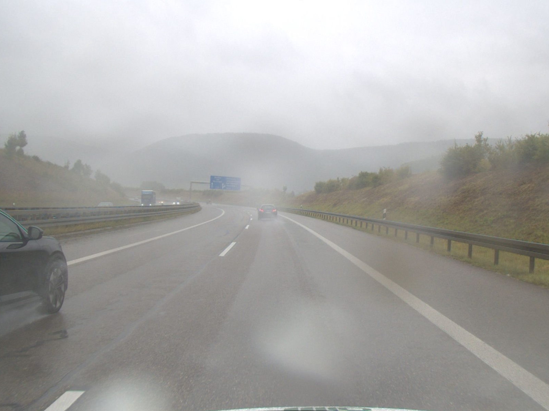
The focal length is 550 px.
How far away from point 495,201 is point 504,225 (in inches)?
202

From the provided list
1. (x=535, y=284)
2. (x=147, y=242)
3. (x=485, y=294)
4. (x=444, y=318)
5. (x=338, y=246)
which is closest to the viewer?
(x=444, y=318)

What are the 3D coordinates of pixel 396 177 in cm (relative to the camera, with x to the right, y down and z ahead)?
(1416, -308, 6392)

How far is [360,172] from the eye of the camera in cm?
7867

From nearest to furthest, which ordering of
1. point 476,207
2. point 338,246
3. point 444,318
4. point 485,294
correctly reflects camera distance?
point 444,318, point 485,294, point 338,246, point 476,207

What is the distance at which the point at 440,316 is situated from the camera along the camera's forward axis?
7572 millimetres

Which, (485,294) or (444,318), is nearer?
(444,318)

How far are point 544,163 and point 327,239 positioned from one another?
13791mm

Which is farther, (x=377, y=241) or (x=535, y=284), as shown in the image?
(x=377, y=241)

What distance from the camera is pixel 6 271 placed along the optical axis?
19.8ft

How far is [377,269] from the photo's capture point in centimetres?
1323

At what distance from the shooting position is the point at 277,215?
49.9 m

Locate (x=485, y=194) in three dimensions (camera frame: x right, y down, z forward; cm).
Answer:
(1217, -62, 3150)

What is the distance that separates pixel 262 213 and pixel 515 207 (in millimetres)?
27671

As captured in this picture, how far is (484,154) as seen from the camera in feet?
134

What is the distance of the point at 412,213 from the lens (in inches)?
1526

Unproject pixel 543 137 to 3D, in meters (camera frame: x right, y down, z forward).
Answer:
(14.97, -3.64, 30.24)

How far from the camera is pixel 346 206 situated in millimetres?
67595

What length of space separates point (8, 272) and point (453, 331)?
5196mm

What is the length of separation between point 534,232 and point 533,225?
26.5 inches

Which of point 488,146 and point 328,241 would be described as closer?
point 328,241

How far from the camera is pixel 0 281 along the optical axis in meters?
6.11

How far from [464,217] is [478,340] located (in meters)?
24.6
